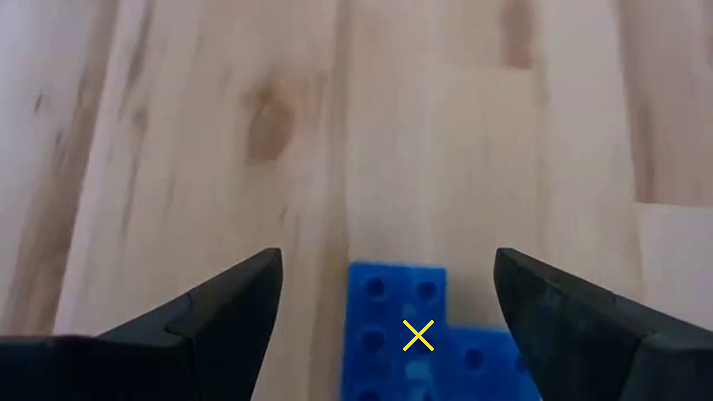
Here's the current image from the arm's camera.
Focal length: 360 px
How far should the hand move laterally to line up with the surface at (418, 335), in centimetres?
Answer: right: 0.9 cm
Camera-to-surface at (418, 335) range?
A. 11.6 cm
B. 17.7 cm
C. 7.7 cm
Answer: A.
